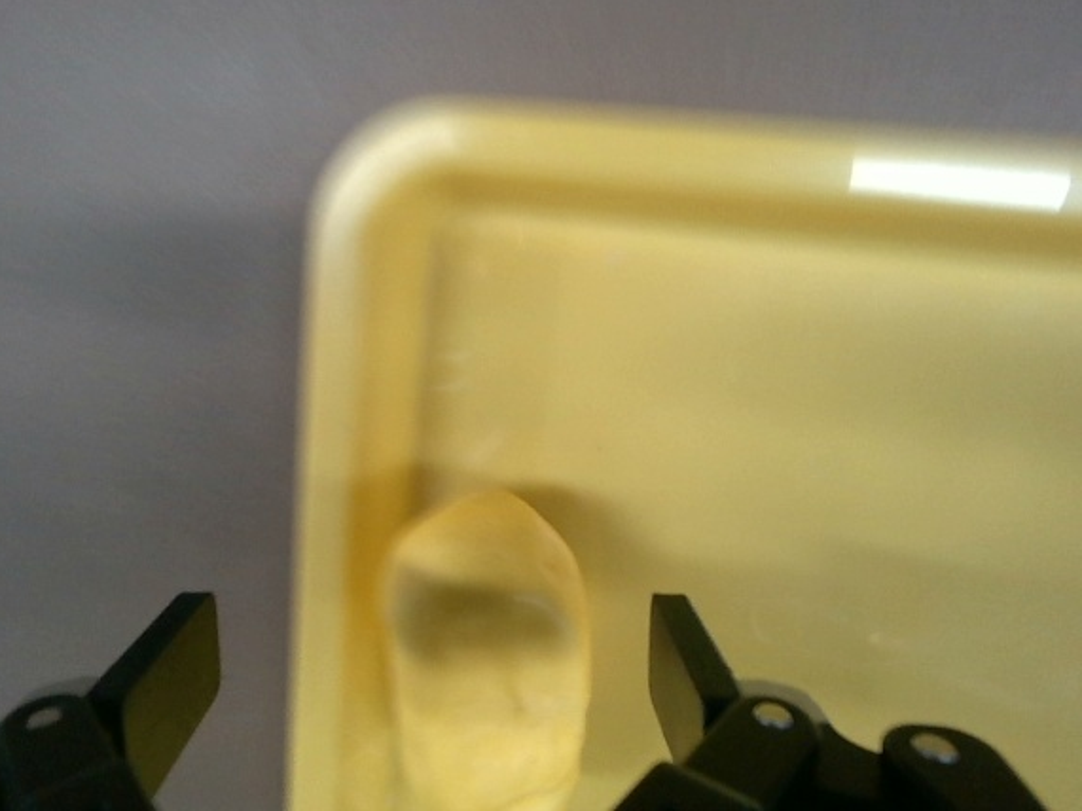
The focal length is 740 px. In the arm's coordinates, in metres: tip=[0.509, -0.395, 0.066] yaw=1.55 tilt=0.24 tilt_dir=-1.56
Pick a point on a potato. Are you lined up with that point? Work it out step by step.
Potato: at (484, 643)
Spot straight below the gripper: (475, 579)
Gap right in the image: about 0.001 m
Gap up in the image: about -0.018 m
Image right, in the arm's axes = (cos(yaw), sin(yaw)) = (cos(1.55), sin(1.55)) = (0.021, 1.000)
Image up, in the arm's axes = (-sin(yaw), cos(yaw)) = (-1.000, 0.021)
Move = gap right * image right + gap up * image up = 0.001 * (0.021, 1.000) + (-0.018) * (-1.000, 0.021) = (0.018, 0.001) m
New position = tip + move = (0.509, -0.395) + (0.018, 0.001) = (0.527, -0.394) m
Distance to move = sqrt(0.018^2 + 0.001^2) = 0.018 m
Lined up (within 0.02 m)? 0.018 < 0.02, so yes
